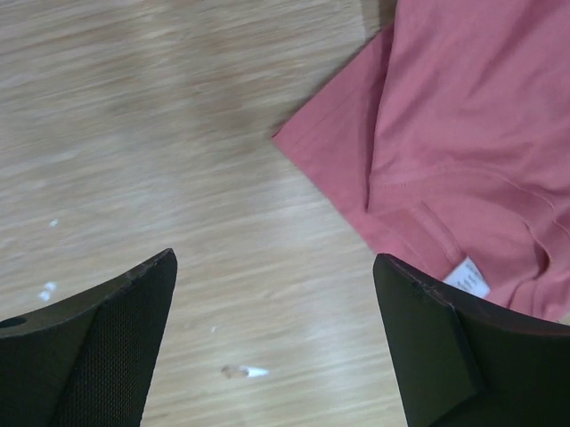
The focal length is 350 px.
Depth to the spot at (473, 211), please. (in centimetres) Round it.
approx. 25 cm

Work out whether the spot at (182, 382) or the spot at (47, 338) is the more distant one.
the spot at (182, 382)

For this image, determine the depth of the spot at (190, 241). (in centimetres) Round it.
approx. 24 cm

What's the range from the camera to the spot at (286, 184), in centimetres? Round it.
approx. 23 cm

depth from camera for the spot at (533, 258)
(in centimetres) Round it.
approx. 26 cm

